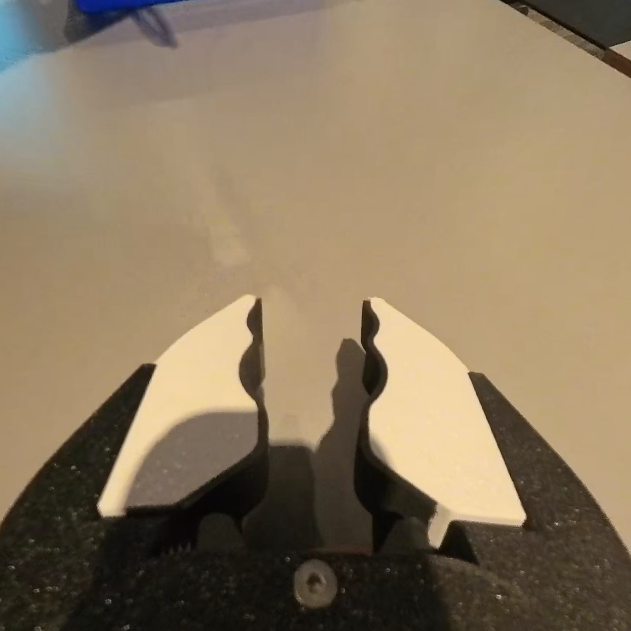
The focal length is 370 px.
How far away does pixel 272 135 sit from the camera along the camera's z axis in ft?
0.912

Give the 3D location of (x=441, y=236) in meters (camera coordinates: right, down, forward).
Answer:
(0.074, -0.047, 0.221)

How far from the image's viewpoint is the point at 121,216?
0.240 meters

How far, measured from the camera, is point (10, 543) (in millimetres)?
55

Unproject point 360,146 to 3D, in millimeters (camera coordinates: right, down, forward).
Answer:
(32, -121, 267)

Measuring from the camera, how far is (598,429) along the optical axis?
16.0 centimetres

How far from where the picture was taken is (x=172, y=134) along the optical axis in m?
0.284

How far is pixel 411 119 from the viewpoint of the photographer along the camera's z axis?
0.920 feet

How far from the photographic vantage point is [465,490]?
0.208ft

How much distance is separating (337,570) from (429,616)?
12mm

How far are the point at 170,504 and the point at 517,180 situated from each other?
266 mm

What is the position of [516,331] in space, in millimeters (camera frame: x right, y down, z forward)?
(100, 8, 186)

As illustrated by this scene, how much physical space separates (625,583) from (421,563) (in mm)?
30

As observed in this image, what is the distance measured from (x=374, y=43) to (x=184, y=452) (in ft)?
1.284

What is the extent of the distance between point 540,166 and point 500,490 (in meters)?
0.253

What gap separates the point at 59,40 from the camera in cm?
37.0

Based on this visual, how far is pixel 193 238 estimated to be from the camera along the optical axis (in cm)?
22.8
